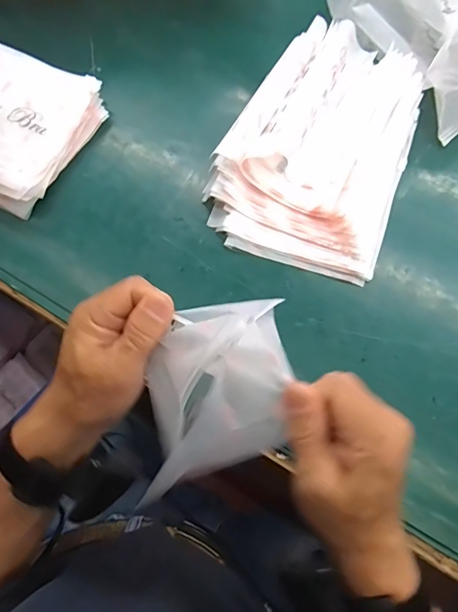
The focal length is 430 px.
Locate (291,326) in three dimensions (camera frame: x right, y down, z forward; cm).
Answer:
(6.0, 2.0, 41.0)

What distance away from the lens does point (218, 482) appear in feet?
1.87

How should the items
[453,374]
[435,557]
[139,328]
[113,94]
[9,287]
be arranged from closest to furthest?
[139,328] < [435,557] < [453,374] < [9,287] < [113,94]

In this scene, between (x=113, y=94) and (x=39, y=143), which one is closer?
(x=39, y=143)

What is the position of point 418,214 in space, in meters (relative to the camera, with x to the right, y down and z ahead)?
(0.196, -0.095, 0.444)

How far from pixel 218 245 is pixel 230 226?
23mm

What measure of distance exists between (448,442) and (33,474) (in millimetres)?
338

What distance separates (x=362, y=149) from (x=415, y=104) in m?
0.08

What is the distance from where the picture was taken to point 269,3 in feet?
2.08

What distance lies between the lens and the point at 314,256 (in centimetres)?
42.9

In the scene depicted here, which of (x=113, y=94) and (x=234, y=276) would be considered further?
(x=113, y=94)

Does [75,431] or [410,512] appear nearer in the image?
[75,431]

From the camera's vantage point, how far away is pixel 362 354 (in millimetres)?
401

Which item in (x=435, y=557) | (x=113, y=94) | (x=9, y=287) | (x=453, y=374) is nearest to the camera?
(x=435, y=557)

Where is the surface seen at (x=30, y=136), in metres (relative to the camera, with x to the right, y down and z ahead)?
(-0.213, -0.182, 0.460)

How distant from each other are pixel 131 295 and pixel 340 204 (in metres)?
0.24

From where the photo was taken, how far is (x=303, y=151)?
44.1cm

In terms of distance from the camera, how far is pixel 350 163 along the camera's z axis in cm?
43.3

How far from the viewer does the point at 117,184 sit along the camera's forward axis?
0.47 meters

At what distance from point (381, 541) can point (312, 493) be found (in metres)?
0.06

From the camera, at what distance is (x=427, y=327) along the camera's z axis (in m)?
0.41

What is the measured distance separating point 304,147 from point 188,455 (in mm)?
322

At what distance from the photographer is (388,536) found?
26.1cm
